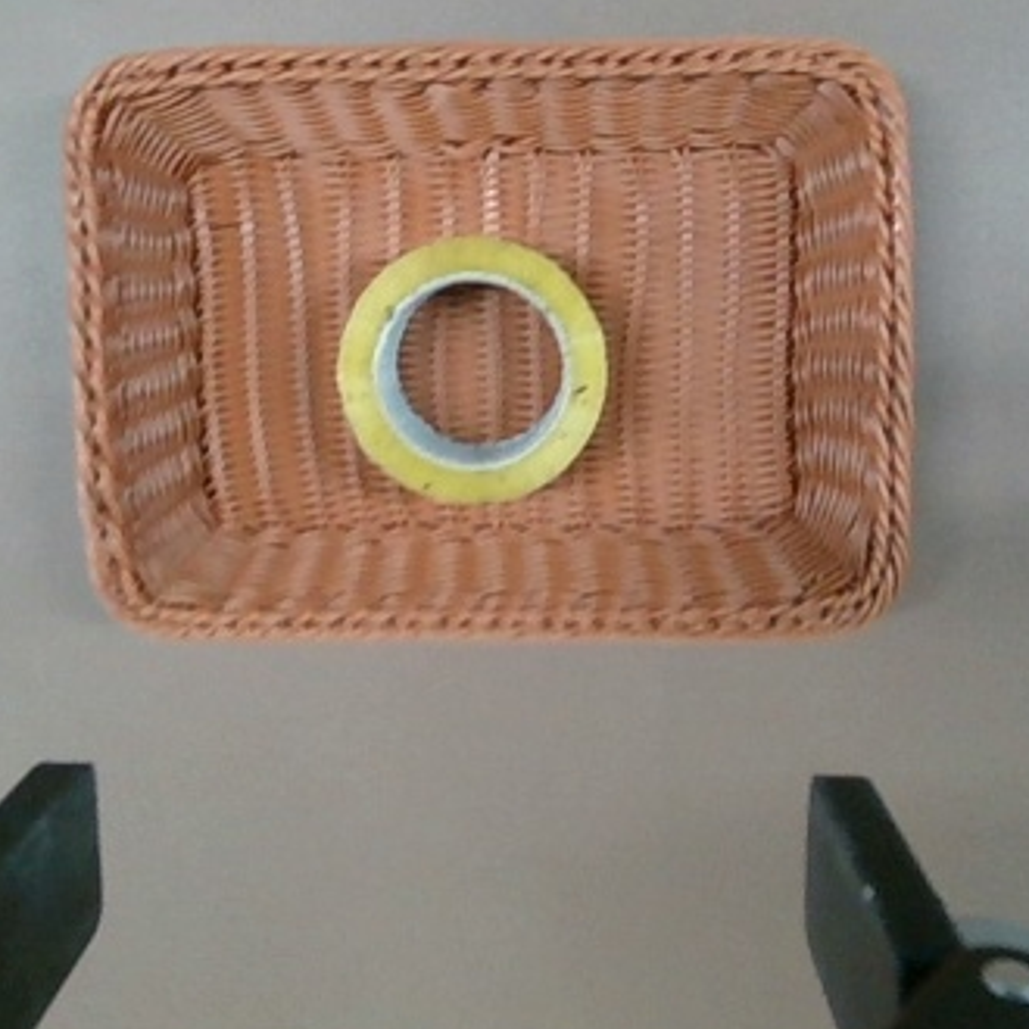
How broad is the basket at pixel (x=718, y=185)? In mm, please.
241 millimetres
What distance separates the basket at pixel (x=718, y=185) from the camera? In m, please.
0.542 metres
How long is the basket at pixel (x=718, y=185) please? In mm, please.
342 millimetres
